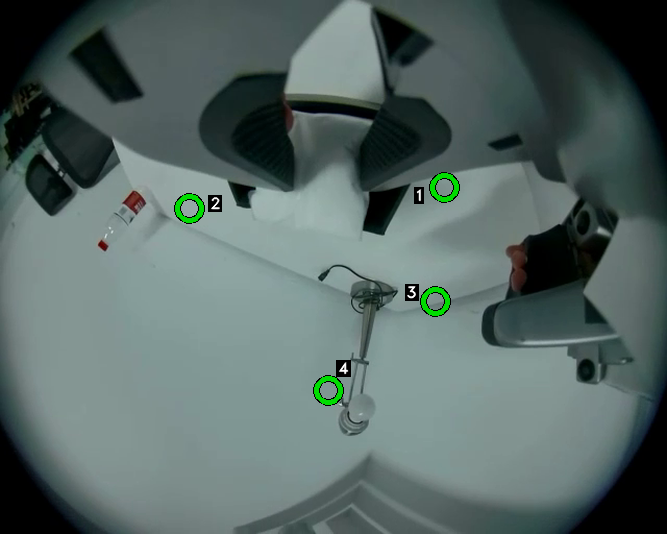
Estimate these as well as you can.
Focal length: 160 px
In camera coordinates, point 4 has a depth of 49 cm.
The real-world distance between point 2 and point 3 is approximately 90 cm.
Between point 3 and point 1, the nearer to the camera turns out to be point 1.
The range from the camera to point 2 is 35 cm.
